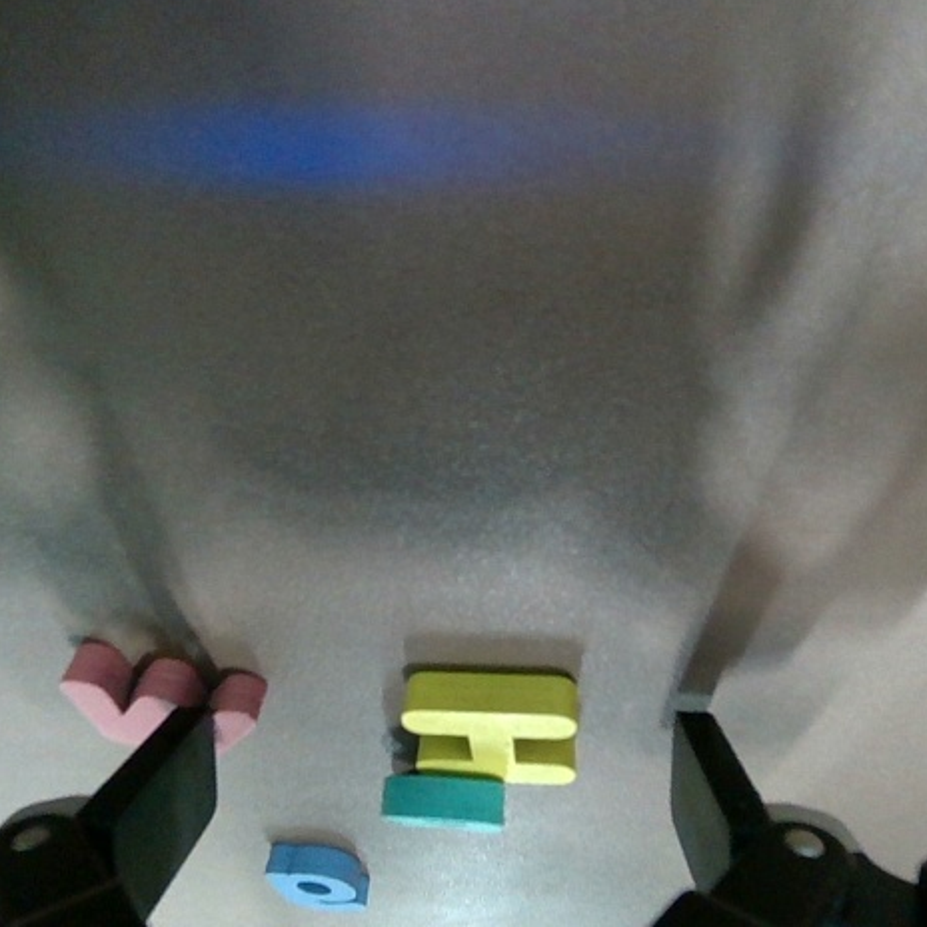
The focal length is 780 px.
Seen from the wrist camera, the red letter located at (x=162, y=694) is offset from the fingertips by 2.0 in left.
